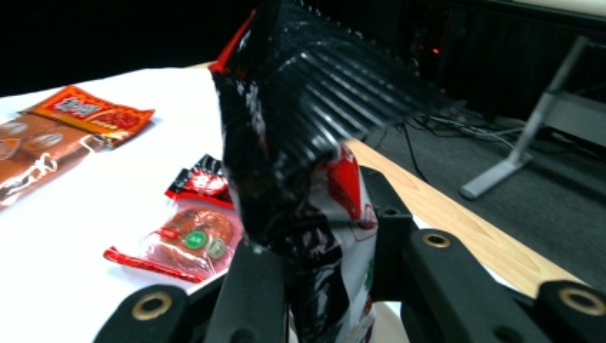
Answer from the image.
What's the camera's distance to pixel 572,243? Round it.

Approximately 1.14 m.

Depth to pixel 560,25, please. Round it.

Approximately 0.72 m.

I want to know how far pixel 57,57 is from the camera. Round it.

Approximately 0.92 m.

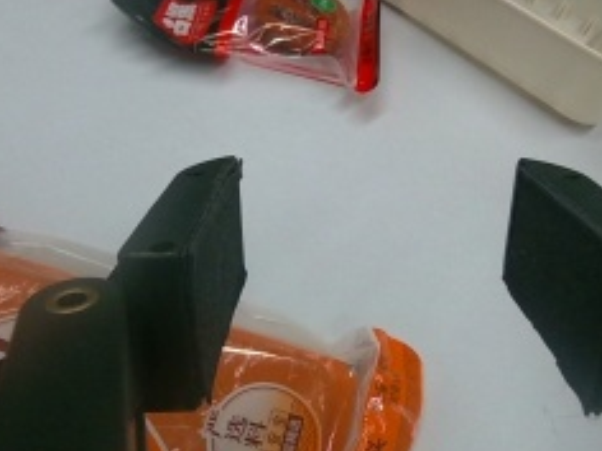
What's the camera's distance to pixel 355,411? Round it.

Approximately 0.19 m.

Depth to pixel 437,314, please. Round it.

Approximately 0.24 m.

I want to know how far pixel 343,217 is from the camera. Round it.

Approximately 0.27 m.

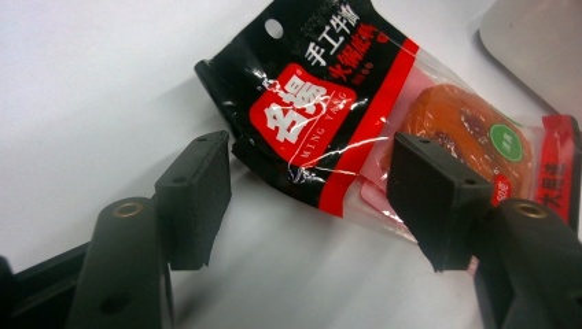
What's the camera's distance to pixel 132,102? Round it.

Approximately 0.11 m.

Depth to pixel 299,296, please. Round it.

Approximately 0.10 m.

I want to know how far pixel 463,119 is from the camera. Round it.

Approximately 0.12 m.

